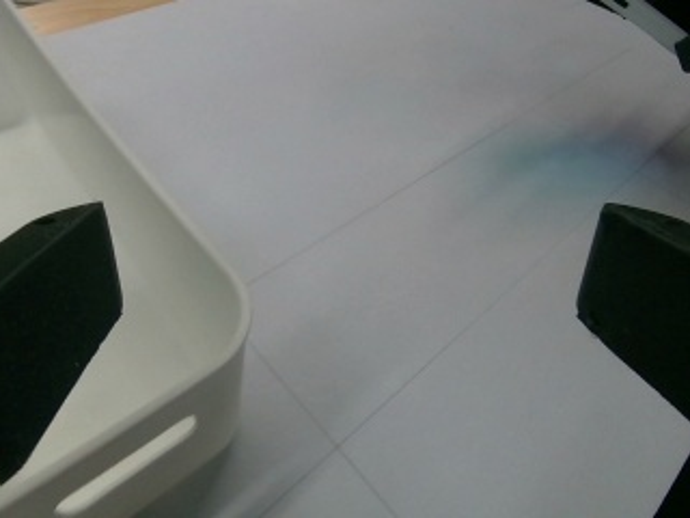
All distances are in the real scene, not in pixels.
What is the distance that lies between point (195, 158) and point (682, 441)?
1.019ft

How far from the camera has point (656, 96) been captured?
432 mm

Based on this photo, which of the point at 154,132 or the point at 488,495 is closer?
the point at 488,495

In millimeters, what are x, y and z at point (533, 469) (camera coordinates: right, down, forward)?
(84, 94, 212)

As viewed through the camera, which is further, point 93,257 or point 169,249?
point 169,249

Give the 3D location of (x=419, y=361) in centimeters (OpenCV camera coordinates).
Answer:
(3.7, 5.1, 23.6)

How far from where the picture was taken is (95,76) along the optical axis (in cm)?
34.3

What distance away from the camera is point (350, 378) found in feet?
0.74

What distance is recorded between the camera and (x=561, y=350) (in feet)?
0.83

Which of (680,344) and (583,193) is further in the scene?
(583,193)

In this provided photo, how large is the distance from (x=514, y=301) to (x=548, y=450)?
81mm

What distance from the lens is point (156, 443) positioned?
0.514ft

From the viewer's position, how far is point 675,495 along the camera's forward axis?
0.713ft

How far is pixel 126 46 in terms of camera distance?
0.37 m

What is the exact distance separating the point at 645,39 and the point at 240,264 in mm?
494

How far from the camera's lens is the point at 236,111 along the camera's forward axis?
0.34 m

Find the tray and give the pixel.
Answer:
[186,324]

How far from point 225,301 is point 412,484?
11.9 cm
